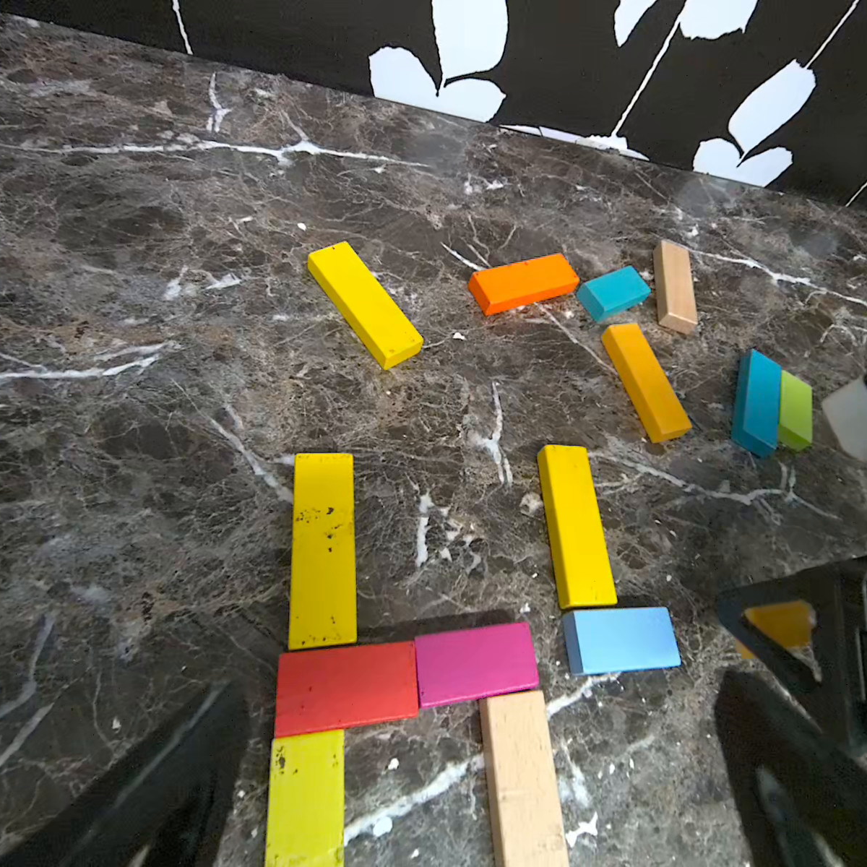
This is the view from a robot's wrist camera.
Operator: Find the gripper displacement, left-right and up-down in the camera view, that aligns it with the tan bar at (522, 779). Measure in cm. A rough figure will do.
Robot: Move the gripper 2 centimeters to the right and 14 centimeters down.
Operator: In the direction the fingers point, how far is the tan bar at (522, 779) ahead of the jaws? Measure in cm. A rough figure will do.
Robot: Roughly 6 centimeters ahead of the tips.
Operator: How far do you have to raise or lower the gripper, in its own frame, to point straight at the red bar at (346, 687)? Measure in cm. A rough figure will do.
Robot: The up/down move of the end effector in its own frame that lines it up with the red bar at (346, 687) is 11 centimeters down.
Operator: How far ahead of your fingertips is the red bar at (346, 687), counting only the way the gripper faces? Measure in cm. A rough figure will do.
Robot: 8 centimeters from the fingertips.
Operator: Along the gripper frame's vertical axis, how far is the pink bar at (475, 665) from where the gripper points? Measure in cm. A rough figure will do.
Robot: The up/down offset of the pink bar at (475, 665) from the tool axis, in the gripper's own frame, is 12 centimeters down.
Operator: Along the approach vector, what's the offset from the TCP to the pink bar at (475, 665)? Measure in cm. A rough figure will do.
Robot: 10 centimeters more.
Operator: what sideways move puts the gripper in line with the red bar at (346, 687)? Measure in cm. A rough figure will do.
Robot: 6 centimeters to the left, more or less.
